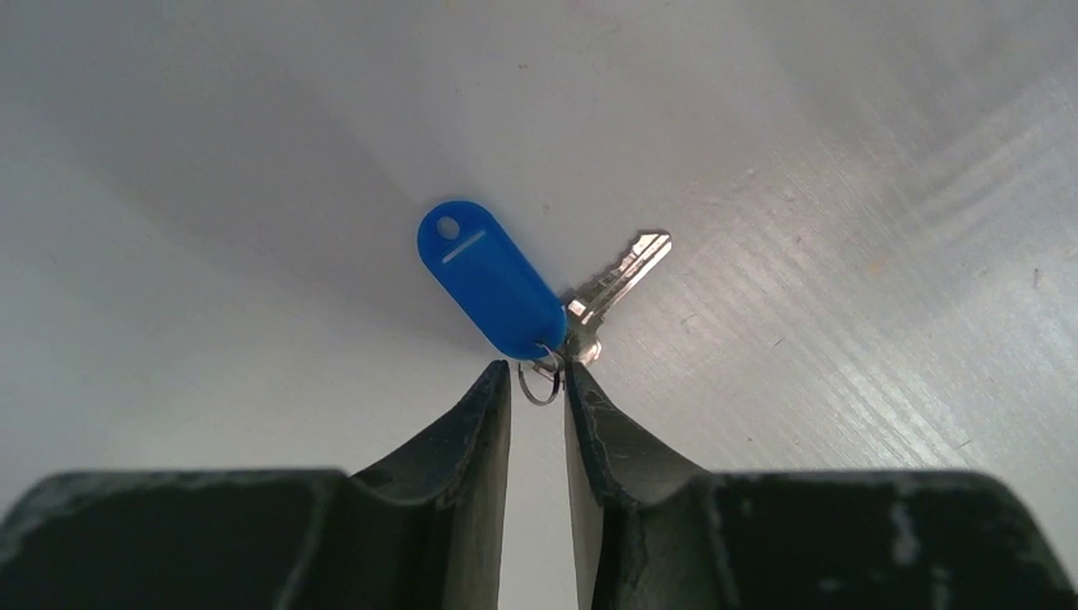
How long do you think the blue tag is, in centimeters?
4.8 cm
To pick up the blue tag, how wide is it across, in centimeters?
2.1 cm
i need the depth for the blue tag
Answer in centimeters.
14.3 cm
